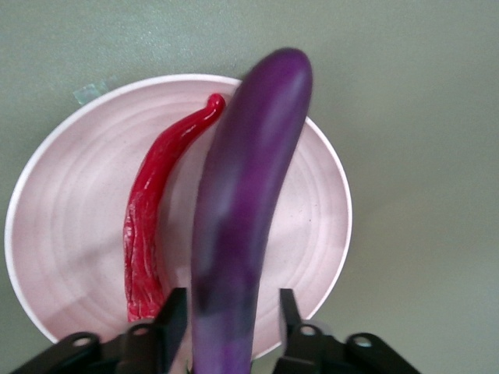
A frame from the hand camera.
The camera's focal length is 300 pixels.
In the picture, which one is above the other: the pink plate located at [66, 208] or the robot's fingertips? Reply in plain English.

In the picture, the pink plate located at [66, 208] is above the robot's fingertips.

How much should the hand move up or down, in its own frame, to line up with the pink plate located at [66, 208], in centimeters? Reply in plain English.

In the tool frame, the vertical correction needed to align with the pink plate located at [66, 208] is 5.1 centimeters up.

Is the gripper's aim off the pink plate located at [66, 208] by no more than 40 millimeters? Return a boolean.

False

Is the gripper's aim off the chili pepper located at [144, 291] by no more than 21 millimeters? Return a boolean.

False

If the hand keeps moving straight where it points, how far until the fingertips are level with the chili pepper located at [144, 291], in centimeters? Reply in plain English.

Along the tool axis, the chili pepper located at [144, 291] sits beyond the tool tip by 0.9 centimeters.

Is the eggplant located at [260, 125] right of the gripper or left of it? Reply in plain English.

Relative to my fingers, the eggplant located at [260, 125] is on my right.

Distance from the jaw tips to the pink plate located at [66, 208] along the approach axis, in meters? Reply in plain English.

The pink plate located at [66, 208] lies ahead of the gripper tips, along the gripper axis, by 0.009 meters.

